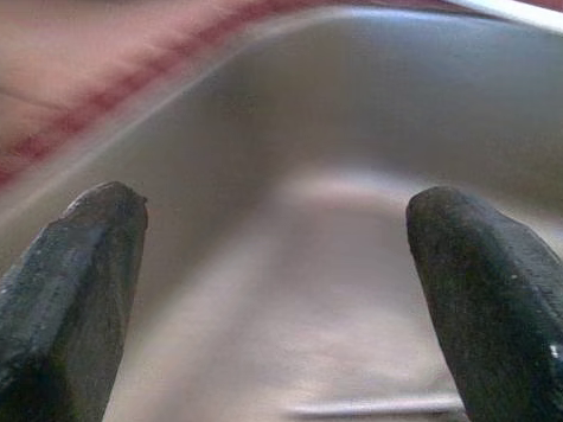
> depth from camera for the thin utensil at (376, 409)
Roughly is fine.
10 inches
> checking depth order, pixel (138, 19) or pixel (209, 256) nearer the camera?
pixel (138, 19)
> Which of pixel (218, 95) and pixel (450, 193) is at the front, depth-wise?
pixel (450, 193)
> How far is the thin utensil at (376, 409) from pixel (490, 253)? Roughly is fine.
8 inches
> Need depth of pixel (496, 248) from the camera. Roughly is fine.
3 inches
